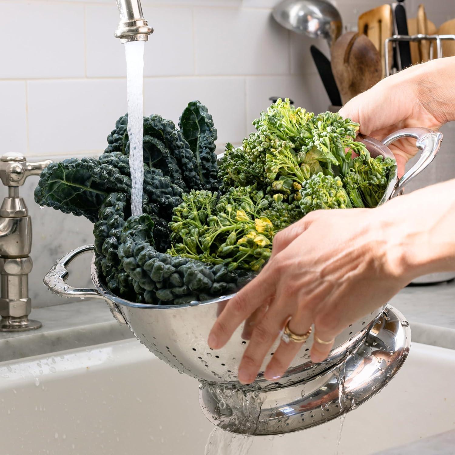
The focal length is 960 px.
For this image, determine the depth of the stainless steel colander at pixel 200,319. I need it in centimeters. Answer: 65.5
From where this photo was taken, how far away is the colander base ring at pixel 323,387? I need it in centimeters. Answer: 75.4
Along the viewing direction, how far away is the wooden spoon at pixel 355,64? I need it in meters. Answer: 1.279
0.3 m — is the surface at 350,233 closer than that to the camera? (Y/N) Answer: N
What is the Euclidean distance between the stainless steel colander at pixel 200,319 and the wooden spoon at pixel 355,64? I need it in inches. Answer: 27.9
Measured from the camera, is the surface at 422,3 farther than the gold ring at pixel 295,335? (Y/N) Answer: Y
